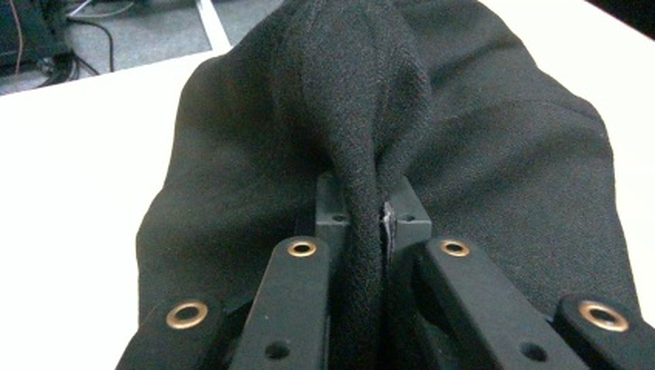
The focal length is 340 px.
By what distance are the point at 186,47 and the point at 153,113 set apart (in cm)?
123.0

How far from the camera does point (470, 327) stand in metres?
0.054

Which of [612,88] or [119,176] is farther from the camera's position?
[612,88]

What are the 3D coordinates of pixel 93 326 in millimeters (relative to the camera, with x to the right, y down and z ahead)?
(-158, 95, 225)

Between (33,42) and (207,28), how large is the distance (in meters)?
0.597

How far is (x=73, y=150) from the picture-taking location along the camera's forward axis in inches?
12.13

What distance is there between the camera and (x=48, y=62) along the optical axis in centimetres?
120.0

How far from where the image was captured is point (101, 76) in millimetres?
366

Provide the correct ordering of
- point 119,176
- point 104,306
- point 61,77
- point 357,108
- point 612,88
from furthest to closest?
point 61,77
point 612,88
point 119,176
point 104,306
point 357,108

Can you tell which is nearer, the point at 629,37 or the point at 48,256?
the point at 48,256

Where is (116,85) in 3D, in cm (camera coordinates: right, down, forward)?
(-22.8, -10.8, 35.9)

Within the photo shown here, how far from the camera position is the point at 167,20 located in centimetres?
148.6

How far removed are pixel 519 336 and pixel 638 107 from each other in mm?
489

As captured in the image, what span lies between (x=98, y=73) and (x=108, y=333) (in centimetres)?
136.3

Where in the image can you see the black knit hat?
[371, 108]

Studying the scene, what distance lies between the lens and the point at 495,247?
0.125 m

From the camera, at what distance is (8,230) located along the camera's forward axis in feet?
0.853

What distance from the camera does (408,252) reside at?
0.081 meters
